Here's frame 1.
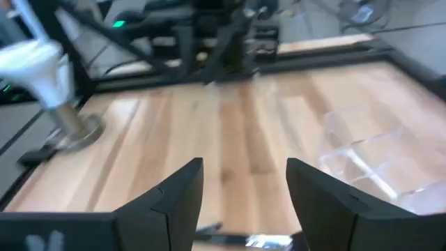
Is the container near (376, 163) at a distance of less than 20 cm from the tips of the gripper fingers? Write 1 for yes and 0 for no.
0
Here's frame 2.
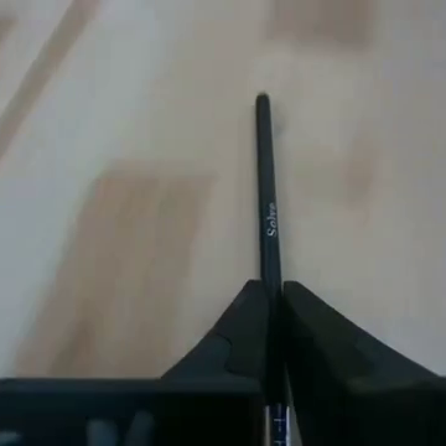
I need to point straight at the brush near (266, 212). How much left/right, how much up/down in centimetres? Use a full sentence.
In the plane perpendicular to the gripper's axis, the tool must move to align with the brush near (266, 212) by 0.2 cm left and 2.0 cm up.
